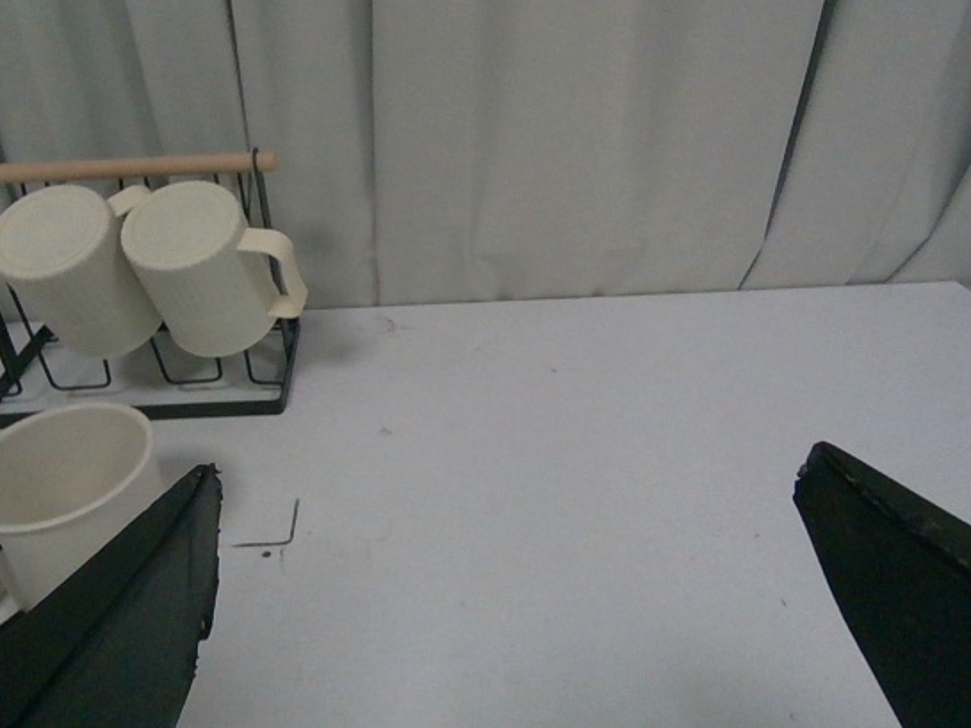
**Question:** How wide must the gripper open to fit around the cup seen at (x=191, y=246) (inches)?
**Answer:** 3.3 inches.

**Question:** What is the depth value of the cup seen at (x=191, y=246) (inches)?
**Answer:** 16.7 inches.

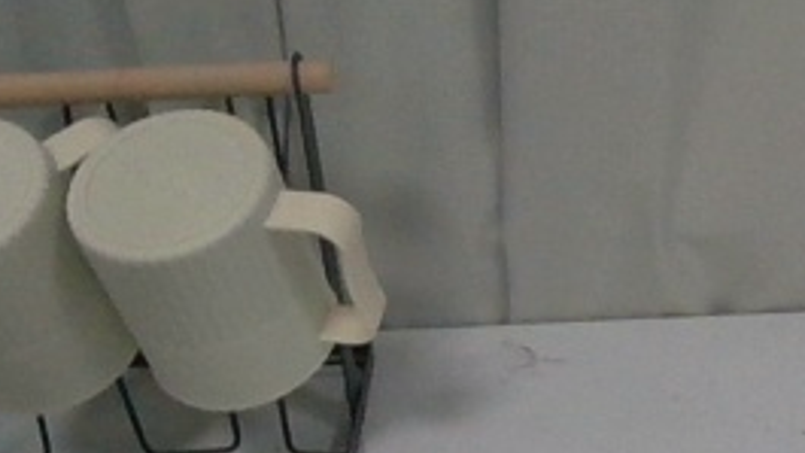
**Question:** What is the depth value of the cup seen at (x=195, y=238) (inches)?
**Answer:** 16.6 inches.

